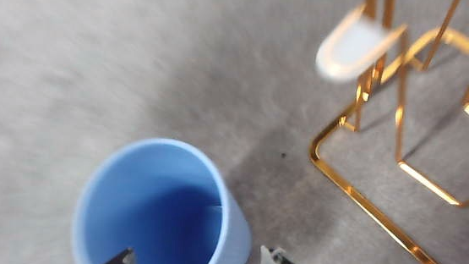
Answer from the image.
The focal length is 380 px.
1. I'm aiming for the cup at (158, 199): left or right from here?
Going by the photo, left.
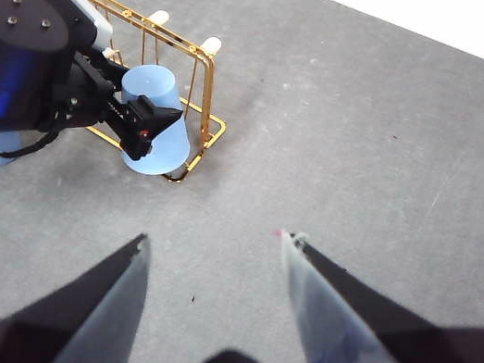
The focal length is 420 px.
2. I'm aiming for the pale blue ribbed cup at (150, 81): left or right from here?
Going by the photo, left.
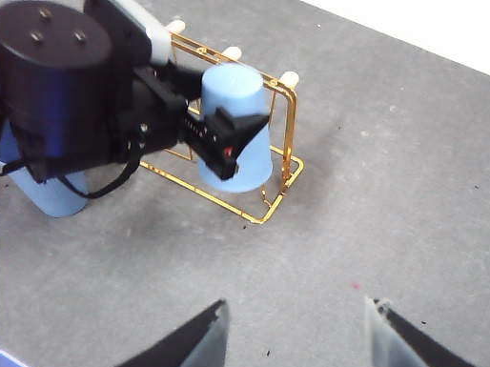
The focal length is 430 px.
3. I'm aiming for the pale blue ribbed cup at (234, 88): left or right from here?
Going by the photo, left.
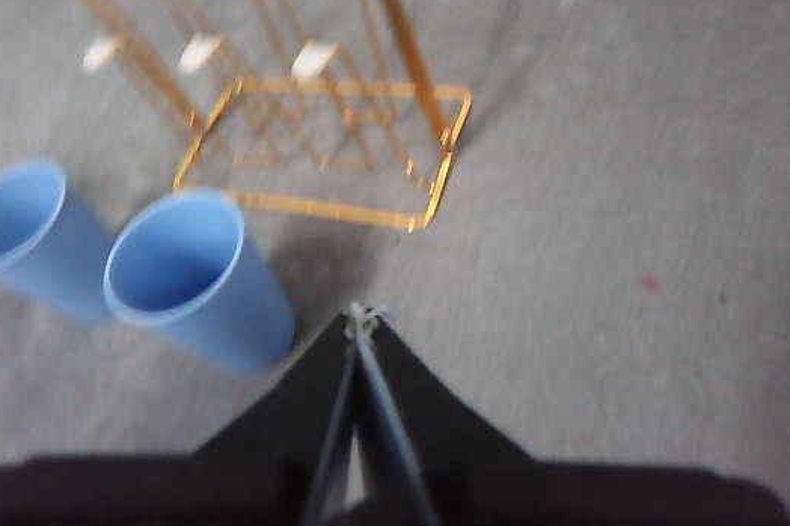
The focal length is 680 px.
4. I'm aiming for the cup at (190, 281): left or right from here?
Going by the photo, left.
